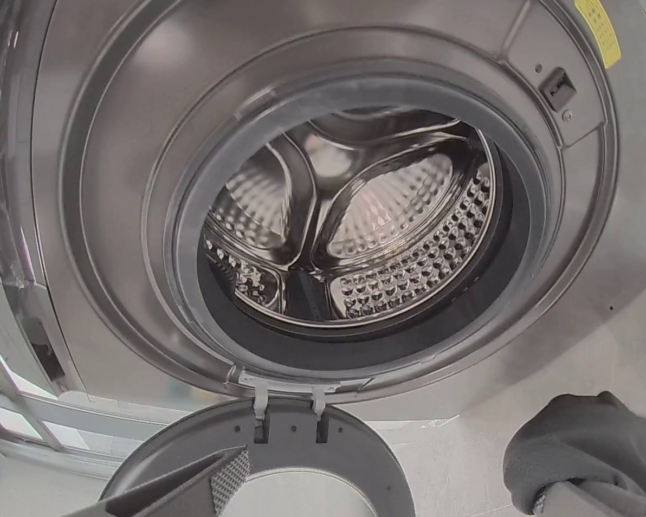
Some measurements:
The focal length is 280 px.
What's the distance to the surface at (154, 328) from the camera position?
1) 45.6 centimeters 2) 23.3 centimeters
2)
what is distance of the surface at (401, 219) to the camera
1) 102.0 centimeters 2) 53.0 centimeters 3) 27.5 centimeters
2)
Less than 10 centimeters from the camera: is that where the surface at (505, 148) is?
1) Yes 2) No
2)
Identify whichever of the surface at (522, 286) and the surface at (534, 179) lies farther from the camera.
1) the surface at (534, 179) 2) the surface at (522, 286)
2)
